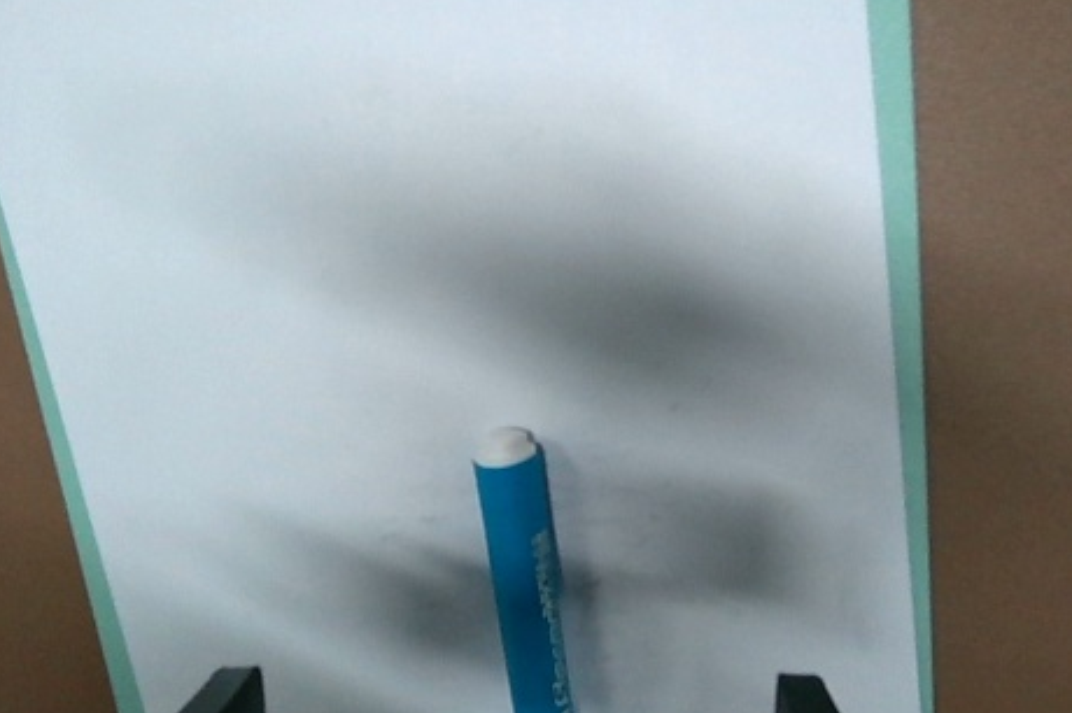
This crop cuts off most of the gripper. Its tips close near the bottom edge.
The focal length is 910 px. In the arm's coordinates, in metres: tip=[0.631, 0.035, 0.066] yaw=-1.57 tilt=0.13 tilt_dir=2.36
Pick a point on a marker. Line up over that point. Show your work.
Marker: at (506, 464)
Spot straight below the gripper: (564, 560)
Gap right in the picture ≈ -0.012 m
Gap up in the picture ≈ 0.027 m
Picture right, in the arm's axes = (cos(yaw), sin(yaw)) = (cos(-1.57), sin(-1.57)) = (0.001, -1.000)
Picture up, in the arm's axes = (-sin(yaw), cos(yaw)) = (1.000, 0.001)
Move = gap right × picture right + gap up × picture up = -0.012 × (0.001, -1.000) + 0.027 × (1.000, 0.001) = (0.027, 0.012) m
New position = tip + move = (0.631, 0.035) + (0.027, 0.012) = (0.658, 0.047) m
Length of the move = √(0.027² + 0.012²) = 0.030 m
Lined up before the move (within 0.02 m)? 0.030 ≥ 0.02, so no
